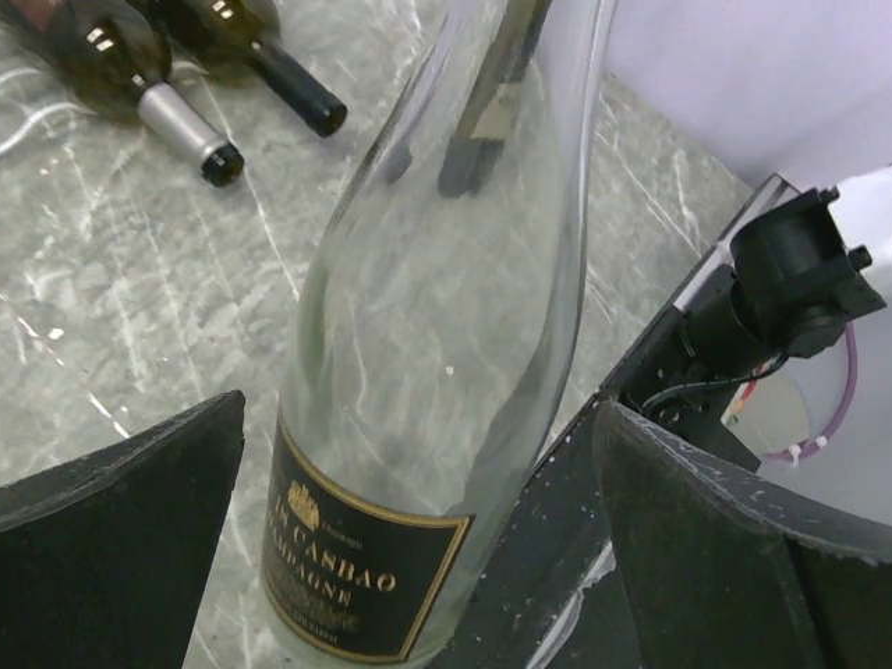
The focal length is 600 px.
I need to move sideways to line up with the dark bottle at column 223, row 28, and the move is 150 millimeters left.
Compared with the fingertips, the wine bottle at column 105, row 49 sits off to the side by 207 millimeters left.
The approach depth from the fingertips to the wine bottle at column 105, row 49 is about 292 millimeters.
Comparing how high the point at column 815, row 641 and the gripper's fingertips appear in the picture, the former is lower.
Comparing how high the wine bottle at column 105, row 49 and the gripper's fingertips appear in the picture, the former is higher.
